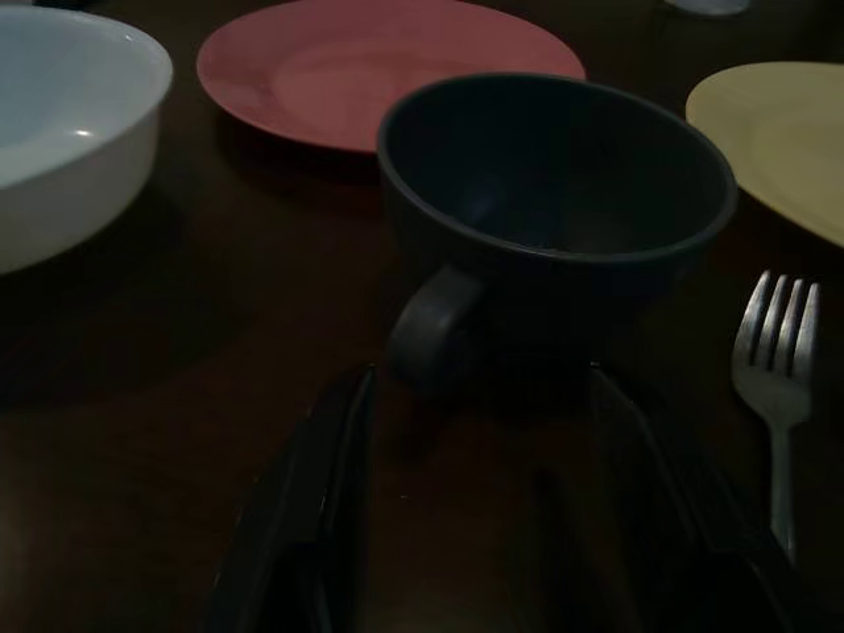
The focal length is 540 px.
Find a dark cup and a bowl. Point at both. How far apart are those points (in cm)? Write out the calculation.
Dark cup: at (551, 203), depth ≈ 20.1 cm
Bowl: at (86, 78), depth ≈ 22.9 cm
Difference in the image plane ≈ 20.0 cm
Depth difference = 22.9 − 20.1 = 2.8 cm
Straight-line distance = √(difference in the image plane² + depth difference²) = √(20.0² + 2.8²) = 20.2 cm
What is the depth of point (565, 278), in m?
0.125
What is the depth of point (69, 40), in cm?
22.6
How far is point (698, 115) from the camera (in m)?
0.278
